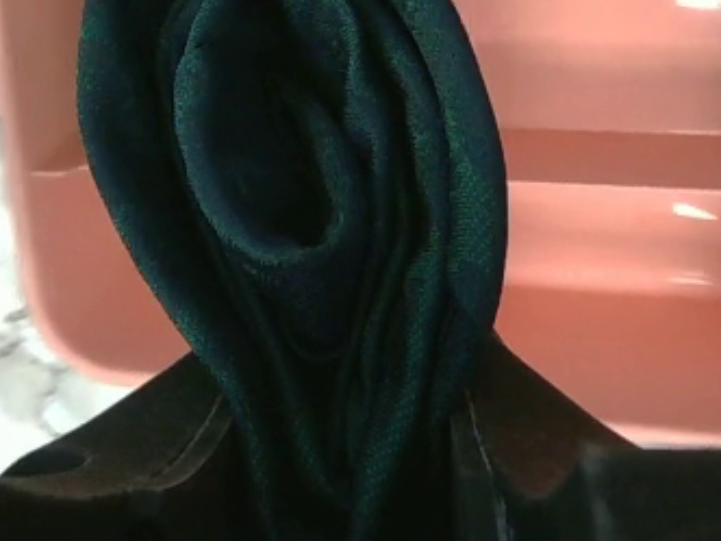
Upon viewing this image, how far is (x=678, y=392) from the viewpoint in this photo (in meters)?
0.236

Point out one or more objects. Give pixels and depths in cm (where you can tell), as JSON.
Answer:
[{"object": "green tie", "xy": [294, 246]}, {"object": "pink tray", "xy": [717, 290], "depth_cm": 28.3}]

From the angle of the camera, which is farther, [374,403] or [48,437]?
[48,437]

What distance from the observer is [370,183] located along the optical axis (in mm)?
97

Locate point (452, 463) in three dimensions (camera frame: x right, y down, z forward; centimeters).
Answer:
(0.9, 1.9, 8.4)

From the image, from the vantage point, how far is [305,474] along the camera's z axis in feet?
0.313

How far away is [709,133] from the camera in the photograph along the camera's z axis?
0.881 feet

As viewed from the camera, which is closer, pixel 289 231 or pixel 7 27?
pixel 289 231

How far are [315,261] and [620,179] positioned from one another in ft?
0.599

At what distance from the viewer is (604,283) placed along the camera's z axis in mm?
295

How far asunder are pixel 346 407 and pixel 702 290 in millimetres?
221

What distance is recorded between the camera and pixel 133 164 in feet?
0.325

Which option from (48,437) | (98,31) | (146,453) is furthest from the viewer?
(48,437)

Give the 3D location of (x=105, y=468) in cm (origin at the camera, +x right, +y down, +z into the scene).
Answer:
(-2.2, 1.7, 7.5)

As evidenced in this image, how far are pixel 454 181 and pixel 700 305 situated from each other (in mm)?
214

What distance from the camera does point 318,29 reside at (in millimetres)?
100

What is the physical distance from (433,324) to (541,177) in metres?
0.177

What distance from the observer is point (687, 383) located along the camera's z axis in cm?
24.0
